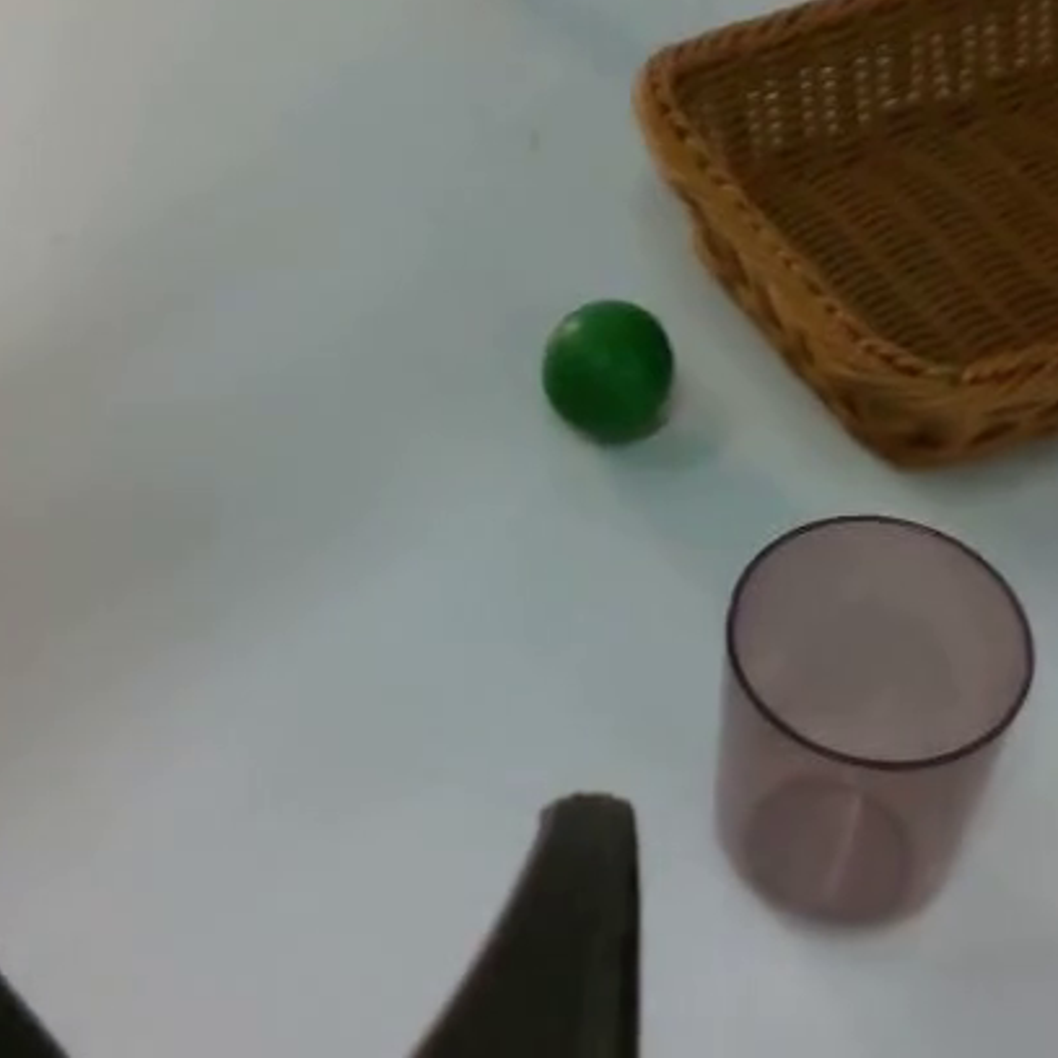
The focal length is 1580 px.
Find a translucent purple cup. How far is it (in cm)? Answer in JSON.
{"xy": [875, 709], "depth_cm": 41.3}
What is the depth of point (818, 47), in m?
0.581
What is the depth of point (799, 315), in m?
0.482
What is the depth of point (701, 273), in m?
0.582
